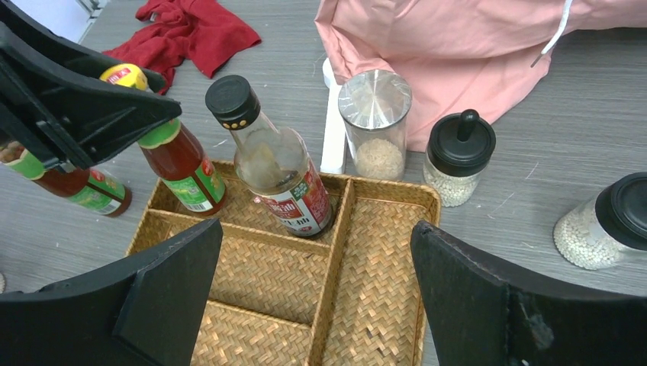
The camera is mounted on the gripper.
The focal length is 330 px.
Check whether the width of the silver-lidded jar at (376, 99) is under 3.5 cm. no
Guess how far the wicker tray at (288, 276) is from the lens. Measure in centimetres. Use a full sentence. The wicker tray at (288, 276) sits 40.7 cm from the camera.
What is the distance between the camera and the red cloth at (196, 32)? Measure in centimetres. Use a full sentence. In camera coordinates, the red cloth at (196, 32) has a depth of 61.0 cm.
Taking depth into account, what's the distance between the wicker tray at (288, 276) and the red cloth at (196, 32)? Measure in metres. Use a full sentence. From the wicker tray at (288, 276) to the red cloth at (196, 32) it is 0.486 m.
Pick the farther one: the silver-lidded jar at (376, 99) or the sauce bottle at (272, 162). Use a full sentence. Measured from the camera, the farther of the silver-lidded jar at (376, 99) and the sauce bottle at (272, 162) is the silver-lidded jar.
